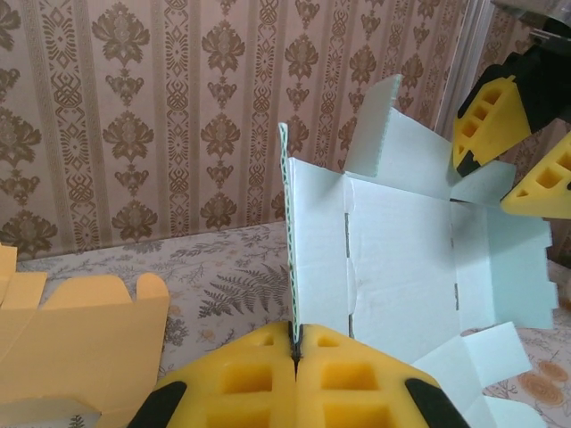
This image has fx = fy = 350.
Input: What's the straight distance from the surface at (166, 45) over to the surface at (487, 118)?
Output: My estimate is 437 millimeters.
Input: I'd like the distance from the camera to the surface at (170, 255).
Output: 517 millimeters.
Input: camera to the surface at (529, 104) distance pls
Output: It's 223 millimeters away.
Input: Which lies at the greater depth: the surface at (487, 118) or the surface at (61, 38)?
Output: The surface at (61, 38).
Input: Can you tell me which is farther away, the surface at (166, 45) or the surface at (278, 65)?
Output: Looks like the surface at (278, 65).
